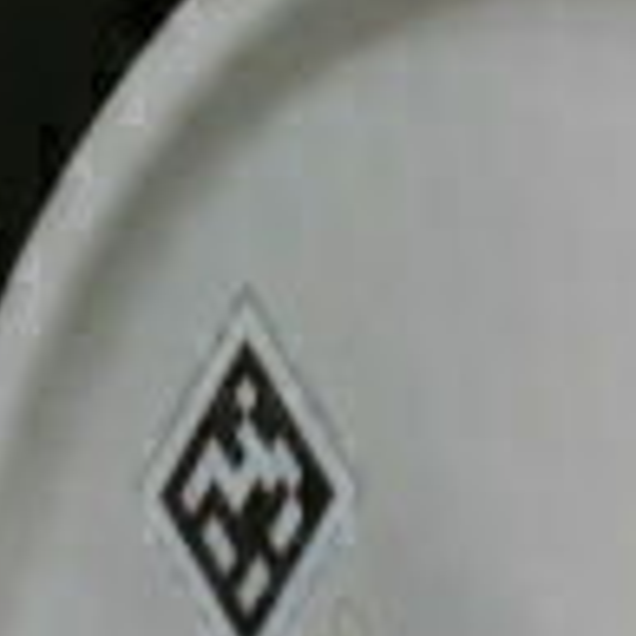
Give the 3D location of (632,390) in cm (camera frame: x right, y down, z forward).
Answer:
(4.9, 0.6, 16.1)

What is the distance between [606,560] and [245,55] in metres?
0.071

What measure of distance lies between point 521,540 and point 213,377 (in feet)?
0.166

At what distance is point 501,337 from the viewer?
162mm

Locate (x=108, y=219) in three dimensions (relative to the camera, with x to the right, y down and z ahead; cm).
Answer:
(-3.2, -0.9, 15.9)

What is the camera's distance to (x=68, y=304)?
0.526ft

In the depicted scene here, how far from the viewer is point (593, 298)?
16.1cm

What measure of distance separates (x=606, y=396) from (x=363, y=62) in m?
0.048

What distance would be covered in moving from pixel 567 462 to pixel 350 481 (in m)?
0.034

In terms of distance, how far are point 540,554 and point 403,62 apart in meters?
0.048

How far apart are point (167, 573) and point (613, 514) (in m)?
0.070

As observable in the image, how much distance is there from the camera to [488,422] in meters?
0.163

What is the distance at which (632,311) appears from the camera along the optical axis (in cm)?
16.1

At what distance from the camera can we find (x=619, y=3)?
15.9cm

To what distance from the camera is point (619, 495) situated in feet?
0.529

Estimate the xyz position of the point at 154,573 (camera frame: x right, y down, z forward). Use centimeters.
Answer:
(-2.6, 2.3, 16.6)

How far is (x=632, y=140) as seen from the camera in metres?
0.160

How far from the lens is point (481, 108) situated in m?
0.161
